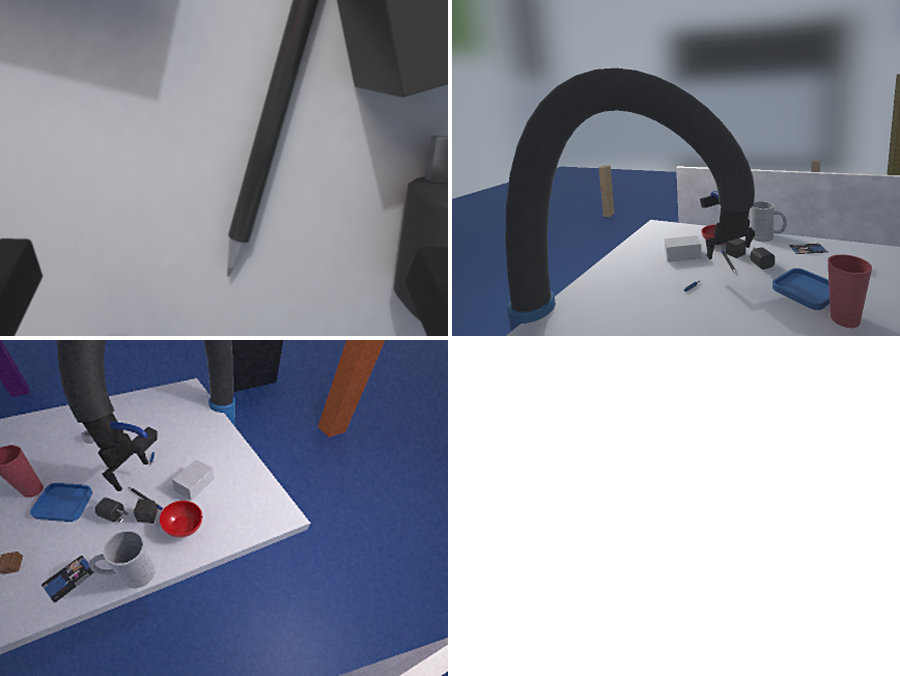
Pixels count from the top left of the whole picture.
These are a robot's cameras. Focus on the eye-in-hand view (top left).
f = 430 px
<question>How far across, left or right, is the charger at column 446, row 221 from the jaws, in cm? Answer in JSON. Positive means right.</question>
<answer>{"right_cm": 6.7}</answer>
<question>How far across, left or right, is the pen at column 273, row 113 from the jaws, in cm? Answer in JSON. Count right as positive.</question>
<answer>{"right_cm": 1.5}</answer>
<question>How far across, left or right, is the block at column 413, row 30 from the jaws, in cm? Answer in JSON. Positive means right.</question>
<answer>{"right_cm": 4.8}</answer>
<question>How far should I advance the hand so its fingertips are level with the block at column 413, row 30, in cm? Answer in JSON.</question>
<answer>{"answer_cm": 3.4}</answer>
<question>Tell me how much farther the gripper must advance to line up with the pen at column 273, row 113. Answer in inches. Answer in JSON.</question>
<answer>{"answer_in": 2.0}</answer>
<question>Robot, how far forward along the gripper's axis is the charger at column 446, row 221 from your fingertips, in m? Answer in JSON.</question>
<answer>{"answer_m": 0.022}</answer>
